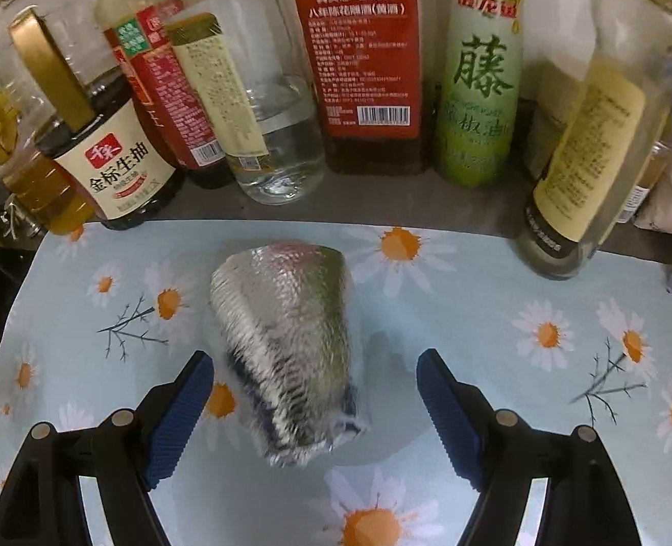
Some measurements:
[request] Work out how far the point at [169, 38] is from the point at [450, 85]. [inches] Digits only.
[reply] 5.8
[request] Work out how far the point at [391, 89] is from the point at [530, 245]. [inches] Digits only.
[reply] 4.5
[request] Work out how far the point at [337, 129] is from the point at [132, 57]. [inches] Digits only.
[reply] 5.3
